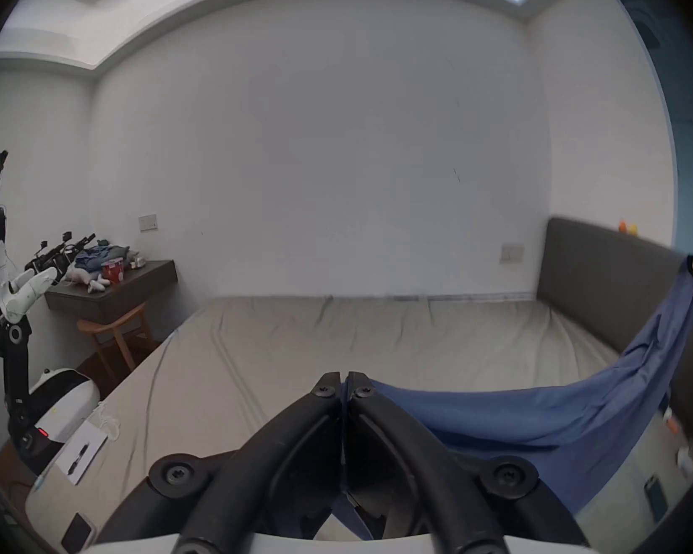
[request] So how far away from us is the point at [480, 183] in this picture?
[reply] Approx. 104.7 centimeters
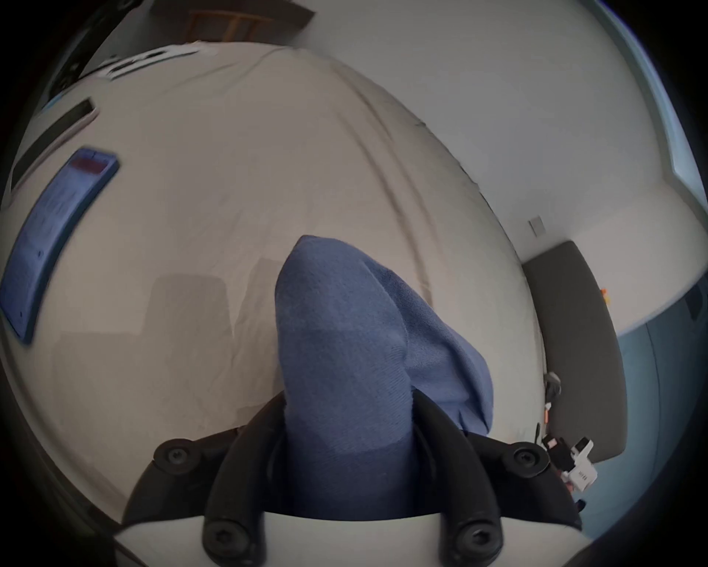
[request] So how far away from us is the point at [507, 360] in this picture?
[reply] Approx. 36.0 centimeters
